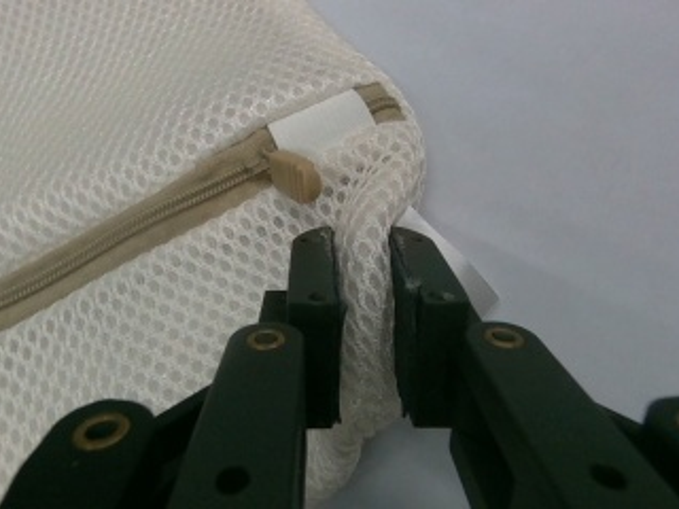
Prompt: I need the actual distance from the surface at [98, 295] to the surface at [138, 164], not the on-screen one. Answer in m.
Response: 0.033 m

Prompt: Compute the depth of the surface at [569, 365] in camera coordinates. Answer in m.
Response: 0.103 m

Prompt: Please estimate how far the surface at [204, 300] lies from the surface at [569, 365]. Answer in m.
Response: 0.083 m

